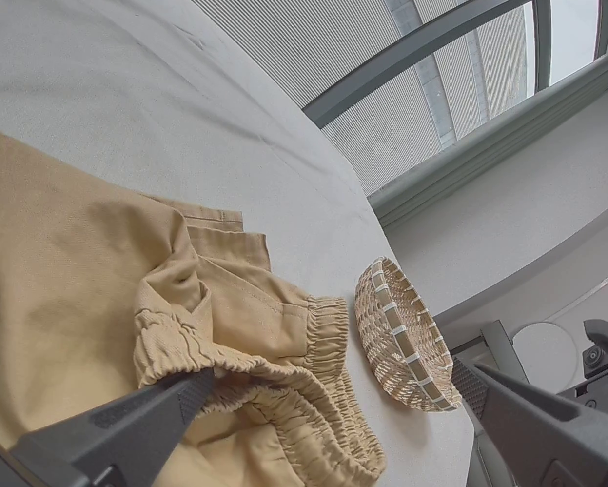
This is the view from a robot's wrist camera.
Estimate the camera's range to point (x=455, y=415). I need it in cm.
50.9 cm.

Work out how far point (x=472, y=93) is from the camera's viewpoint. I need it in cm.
116.9 cm.

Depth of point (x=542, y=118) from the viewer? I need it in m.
1.229 m.

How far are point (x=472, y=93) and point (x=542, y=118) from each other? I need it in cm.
73.1 cm.

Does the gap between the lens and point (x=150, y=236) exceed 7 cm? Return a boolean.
True

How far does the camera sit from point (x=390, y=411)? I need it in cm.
29.1 cm.

